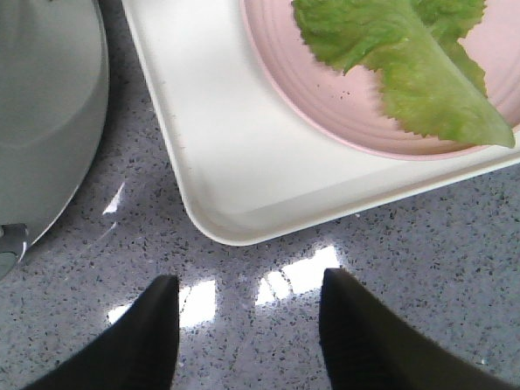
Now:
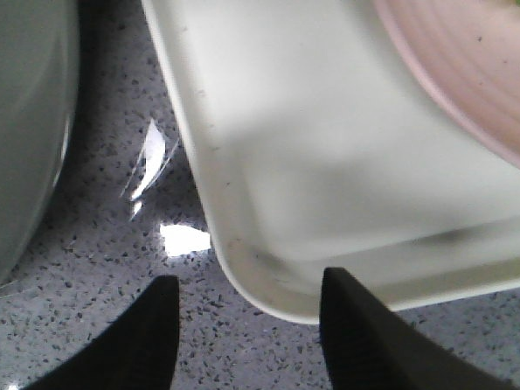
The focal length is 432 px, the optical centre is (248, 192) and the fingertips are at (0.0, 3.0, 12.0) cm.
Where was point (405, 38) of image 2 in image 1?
[278, 83]
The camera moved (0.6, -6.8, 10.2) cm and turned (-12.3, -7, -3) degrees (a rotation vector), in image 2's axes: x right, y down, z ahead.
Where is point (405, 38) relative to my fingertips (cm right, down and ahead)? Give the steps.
Same point in image 1: (278, 83)
Lens distortion: small
Corrected for the turn = (278, 83) rotated by (12.3, 7, 3) degrees = (346, -23)
Disparity in y = -23 − 38 = -61 px
Pixels from centre = -23 − 192 = -215 px
Depth = (focal length × move down − pixels from centre × move ahead) ÷ disparity = (432 × (-6.8) − (-215) × 10.2) ÷ (-61) = (-2937.6 − (-2193)) ÷ (-61) = -744.6 ÷ (-61) = 12.2 cm
Right of the camera = (x − centre x) × depth ÷ focal length = (405 − 248) × 12.2 ÷ 432 = 4.4 cm
Down from the camera = (y − centre y) × depth ÷ focal length = (38 − 192) × 12.2 ÷ 432 = -4.3 cm
From the fingertips = (right, down, depth) − fingertips = (4.4, -4.3, 12.2) − (0.0, 3.0, 12.0) = (4.4, -7.3, 0.2) cm
If I closed now, would that point be between the fingertips? no
